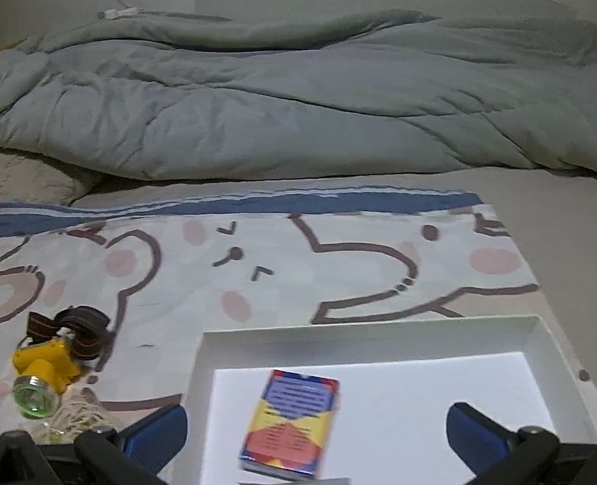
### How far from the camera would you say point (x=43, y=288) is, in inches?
roughly 18.2 in

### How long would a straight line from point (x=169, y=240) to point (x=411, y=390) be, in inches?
roughly 13.4 in

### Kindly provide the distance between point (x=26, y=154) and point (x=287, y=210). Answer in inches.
roughly 20.5 in

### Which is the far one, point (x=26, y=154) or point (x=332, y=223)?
point (x=26, y=154)

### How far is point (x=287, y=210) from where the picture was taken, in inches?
roughly 20.9 in

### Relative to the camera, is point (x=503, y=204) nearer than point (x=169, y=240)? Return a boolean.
false

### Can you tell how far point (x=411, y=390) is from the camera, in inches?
roughly 12.8 in

